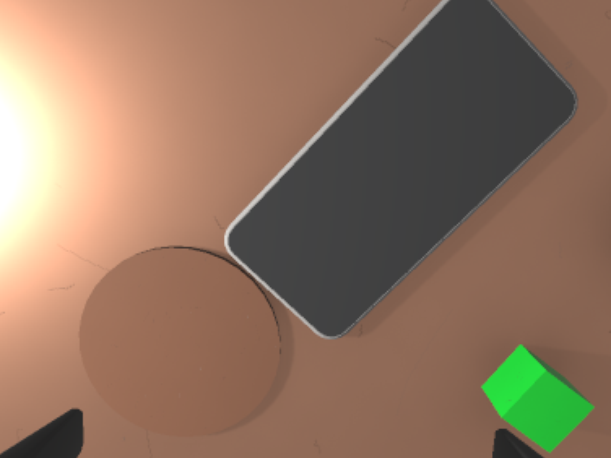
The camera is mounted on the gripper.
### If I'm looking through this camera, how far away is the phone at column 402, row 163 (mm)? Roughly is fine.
231 millimetres

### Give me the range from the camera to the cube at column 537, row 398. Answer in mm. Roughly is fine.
230 millimetres

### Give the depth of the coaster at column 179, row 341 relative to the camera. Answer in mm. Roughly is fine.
251 millimetres

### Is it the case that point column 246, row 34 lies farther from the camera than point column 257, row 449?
no

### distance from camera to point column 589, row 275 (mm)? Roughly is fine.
249 millimetres

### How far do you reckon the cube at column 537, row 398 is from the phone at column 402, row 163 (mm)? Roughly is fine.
115 millimetres

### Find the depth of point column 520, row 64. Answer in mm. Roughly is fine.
223 millimetres

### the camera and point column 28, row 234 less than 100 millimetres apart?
no

